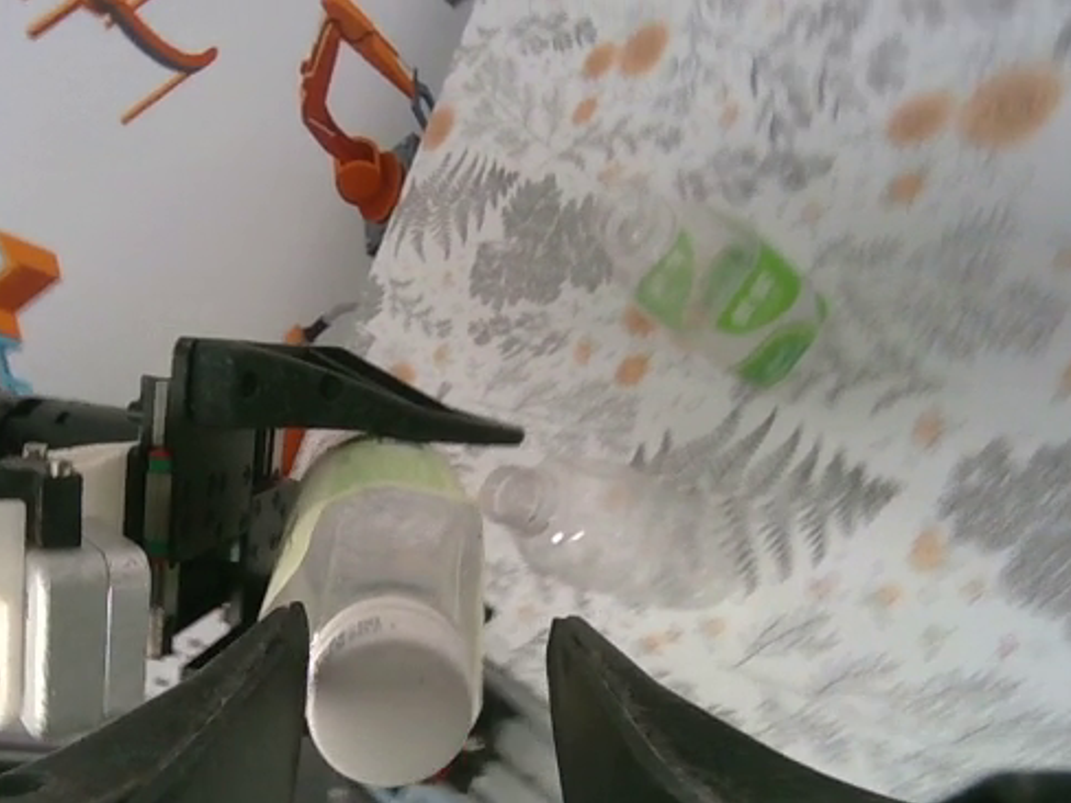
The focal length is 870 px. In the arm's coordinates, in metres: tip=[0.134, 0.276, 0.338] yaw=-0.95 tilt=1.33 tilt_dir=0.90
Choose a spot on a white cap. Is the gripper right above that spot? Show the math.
White cap: pixel (389, 694)
Spot straight below the gripper: (427, 629)
Offset right in the image ≈ -0.008 m
Offset up in the image ≈ -0.011 m
Image right, in the arm's axes = (cos(yaw), sin(yaw)) = (cos(-0.95), sin(-0.95)) = (0.582, -0.813)
Image up, in the arm's axes = (-sin(yaw), cos(yaw)) = (0.813, 0.582)
Move = offset right × image right + offset up × image up = -0.008 × (0.582, -0.813) + (-0.011) × (0.813, 0.582) = (-0.014, 0.000) m
Target = tip + move = (0.134, 0.276) + (-0.014, 0.000) = (0.120, 0.276) m
Length of the move = √((-0.014)² + 0.000²) = 0.014 m
Lined up (within 0.02 m)? 0.014 < 0.02, so yes
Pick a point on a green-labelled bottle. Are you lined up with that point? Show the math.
Green-labelled bottle: pixel (729, 292)
Spot straight below the gripper: (427, 629)
Offset right in the image ≈ -0.047 m, ignoring height (the point only appears right of the landing spot because of the viewpoint)
Offset up in the image ≈ 0.195 m
Image right, in the arm's axes = (cos(yaw), sin(yaw)) = (cos(-0.95), sin(-0.95)) = (0.582, -0.813)
Image up, in the arm's axes = (-sin(yaw), cos(yaw)) = (0.813, 0.582)
Move = offset right × image right + offset up × image up = -0.047 × (0.582, -0.813) + 0.195 × (0.813, 0.582) = (0.131, 0.152) m
Target = tip + move = (0.134, 0.276) + (0.131, 0.152) = (0.265, 0.428) m
Length of the move = √(0.131² + 0.152²) = 0.201 m
Lined up (within 0.02 m)? 0.201 ≥ 0.02, so no
